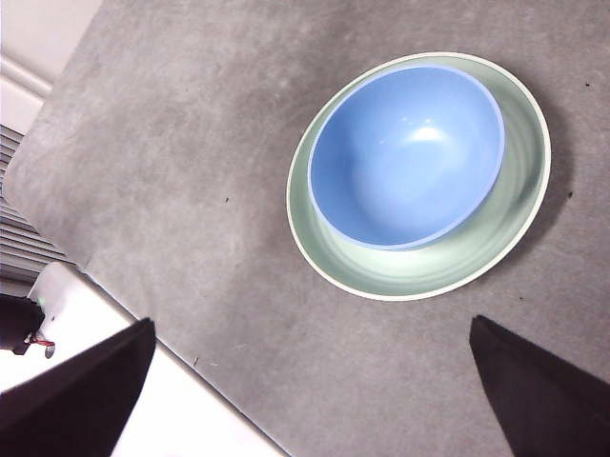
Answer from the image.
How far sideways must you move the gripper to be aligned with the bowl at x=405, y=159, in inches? 2.9 in to the right.
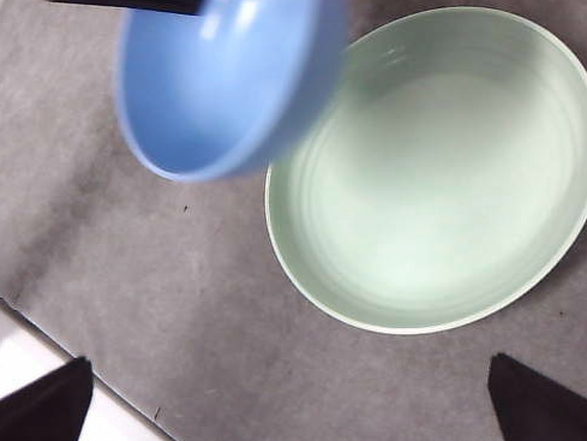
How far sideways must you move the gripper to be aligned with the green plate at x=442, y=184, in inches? 3.6 in to the right.
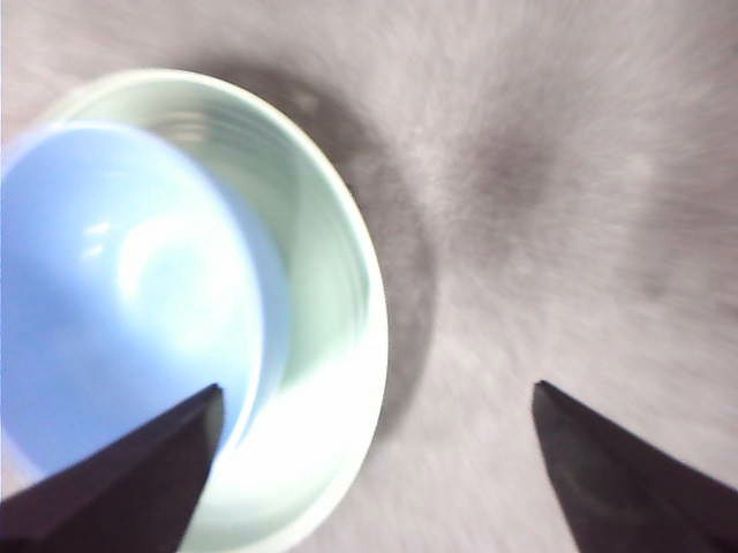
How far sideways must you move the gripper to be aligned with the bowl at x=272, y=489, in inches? 1.7 in to the left.
